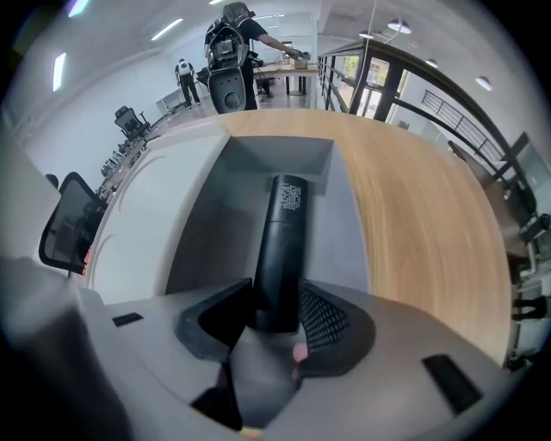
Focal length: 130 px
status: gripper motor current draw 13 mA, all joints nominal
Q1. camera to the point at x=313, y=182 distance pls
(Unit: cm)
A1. 15.4

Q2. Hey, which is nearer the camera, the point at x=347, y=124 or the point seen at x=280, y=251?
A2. point seen at x=280, y=251

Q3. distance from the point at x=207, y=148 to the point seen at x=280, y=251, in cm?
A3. 11.3

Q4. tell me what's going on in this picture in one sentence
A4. a gripper is reaching over an open grey container with a black cylinder in it on a wooden surface, with people standing in a bright office behind.

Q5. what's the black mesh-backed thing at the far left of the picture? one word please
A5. chair

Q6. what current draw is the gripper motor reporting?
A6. 13 mA

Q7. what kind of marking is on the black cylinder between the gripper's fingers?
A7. it has a pale square code pattern, like a qr code, near its far end.

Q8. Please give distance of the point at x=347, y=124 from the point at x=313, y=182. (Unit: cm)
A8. 21.7

